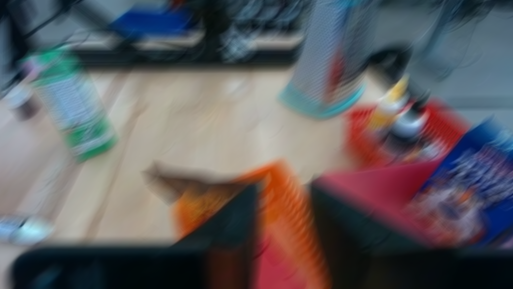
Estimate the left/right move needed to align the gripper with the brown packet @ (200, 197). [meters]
0.052 m to the left.
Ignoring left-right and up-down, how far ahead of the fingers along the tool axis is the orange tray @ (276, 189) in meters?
0.149 m.
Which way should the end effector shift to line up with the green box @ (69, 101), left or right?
Left.
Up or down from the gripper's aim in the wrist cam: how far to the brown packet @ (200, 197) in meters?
0.045 m down.
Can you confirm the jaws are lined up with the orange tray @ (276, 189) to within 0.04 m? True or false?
False.
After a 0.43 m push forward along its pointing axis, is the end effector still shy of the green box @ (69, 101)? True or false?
False.
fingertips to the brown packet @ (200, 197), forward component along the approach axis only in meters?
0.067 m.
